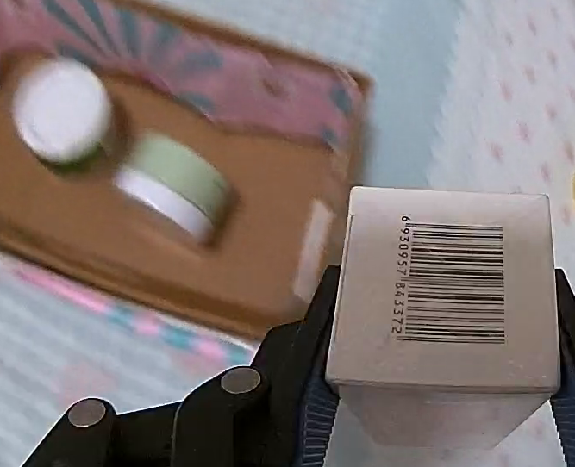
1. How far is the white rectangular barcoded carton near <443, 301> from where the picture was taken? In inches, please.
3.7in
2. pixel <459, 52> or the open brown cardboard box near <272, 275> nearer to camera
the open brown cardboard box near <272, 275>
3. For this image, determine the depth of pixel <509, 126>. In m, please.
0.355m
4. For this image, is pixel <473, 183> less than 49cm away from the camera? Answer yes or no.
yes
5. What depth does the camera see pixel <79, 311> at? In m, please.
0.296m
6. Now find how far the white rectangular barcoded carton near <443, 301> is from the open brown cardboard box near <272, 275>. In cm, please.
23.1cm
